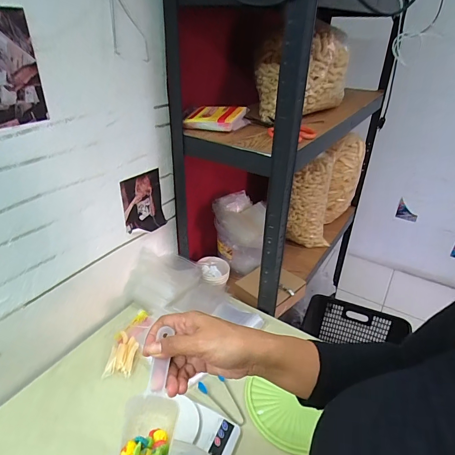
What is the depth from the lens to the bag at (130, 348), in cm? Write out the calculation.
Edge pixels: (142, 309), (116, 373)
Actual size across the view: about 15.9 cm
Apparent size = sqrt((142 - 116)^2 + (373 - 309)^2) = 69 px
Focal length: about 330 px
Distance from the camera = focal length * actual size / apparent size = 330 * 15.9 / 69 = 76.0 cm
